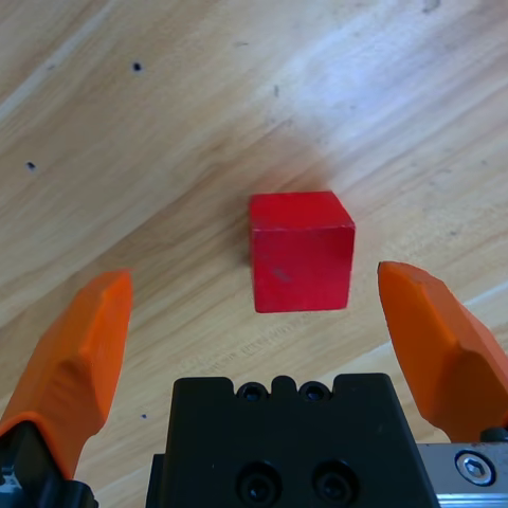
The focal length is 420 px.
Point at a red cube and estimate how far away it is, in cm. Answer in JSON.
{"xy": [302, 251], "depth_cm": 16.6}
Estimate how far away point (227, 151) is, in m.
0.188
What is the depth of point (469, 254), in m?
0.213
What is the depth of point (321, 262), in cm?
16.8
